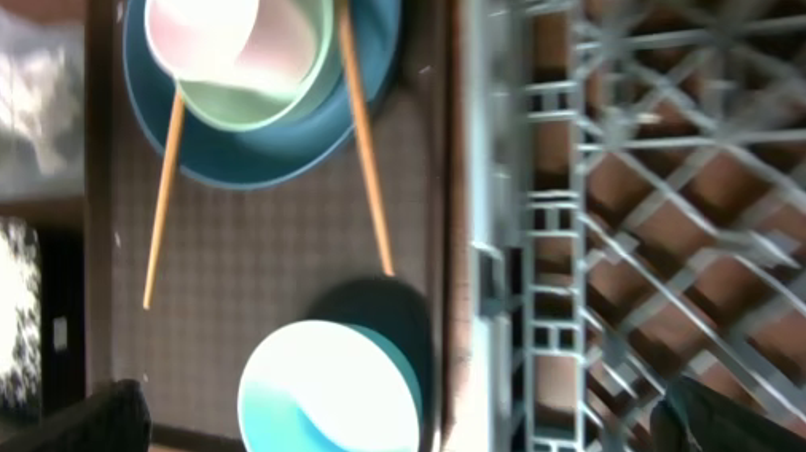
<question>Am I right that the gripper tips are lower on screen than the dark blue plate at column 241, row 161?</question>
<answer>Yes.</answer>
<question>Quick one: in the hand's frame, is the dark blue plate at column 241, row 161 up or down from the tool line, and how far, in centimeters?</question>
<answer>Down: 3.2cm.</answer>
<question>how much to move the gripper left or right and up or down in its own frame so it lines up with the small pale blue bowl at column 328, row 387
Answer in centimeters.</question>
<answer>Left: 4.6cm / down: 17.4cm.</answer>
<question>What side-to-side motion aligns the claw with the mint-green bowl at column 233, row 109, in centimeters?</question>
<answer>Left: 10.5cm.</answer>
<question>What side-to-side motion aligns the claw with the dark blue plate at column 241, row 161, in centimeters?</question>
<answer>Left: 10.7cm.</answer>
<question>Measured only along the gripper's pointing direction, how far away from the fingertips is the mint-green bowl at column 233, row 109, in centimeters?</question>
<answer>26.2cm.</answer>
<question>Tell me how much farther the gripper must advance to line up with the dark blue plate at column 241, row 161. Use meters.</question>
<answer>0.274m.</answer>
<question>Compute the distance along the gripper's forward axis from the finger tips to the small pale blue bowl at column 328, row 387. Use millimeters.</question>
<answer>208mm.</answer>
